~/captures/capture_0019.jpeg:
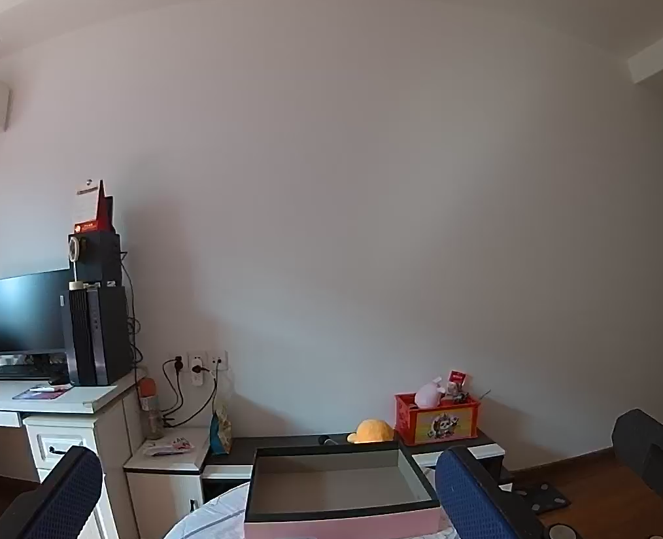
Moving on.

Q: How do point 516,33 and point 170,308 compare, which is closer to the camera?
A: It's point 170,308.
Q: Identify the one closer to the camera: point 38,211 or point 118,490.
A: The nearer one is point 118,490.
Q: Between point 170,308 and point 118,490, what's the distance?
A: The distance is about 0.79 meters.
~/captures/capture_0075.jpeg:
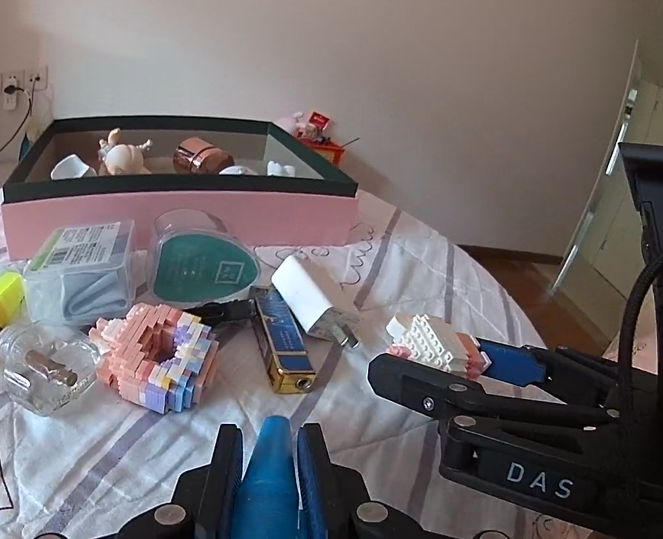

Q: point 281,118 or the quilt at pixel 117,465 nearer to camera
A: The quilt at pixel 117,465 is closest.
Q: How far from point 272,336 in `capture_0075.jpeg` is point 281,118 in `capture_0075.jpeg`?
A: About 1.32 meters apart.
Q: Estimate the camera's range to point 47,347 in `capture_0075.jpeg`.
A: I'd estimate 0.16 meters.
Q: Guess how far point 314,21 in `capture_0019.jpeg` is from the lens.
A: I'd say 1.79 meters.
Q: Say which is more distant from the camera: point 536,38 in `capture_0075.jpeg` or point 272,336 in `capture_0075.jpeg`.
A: Point 536,38 in `capture_0075.jpeg`, it's more distant.
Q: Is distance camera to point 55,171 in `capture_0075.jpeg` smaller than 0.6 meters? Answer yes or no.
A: Yes.
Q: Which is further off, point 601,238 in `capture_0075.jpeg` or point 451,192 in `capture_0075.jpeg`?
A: It's point 601,238 in `capture_0075.jpeg`.
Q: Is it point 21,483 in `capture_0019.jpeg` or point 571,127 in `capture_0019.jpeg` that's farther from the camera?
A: It would be point 571,127 in `capture_0019.jpeg`.
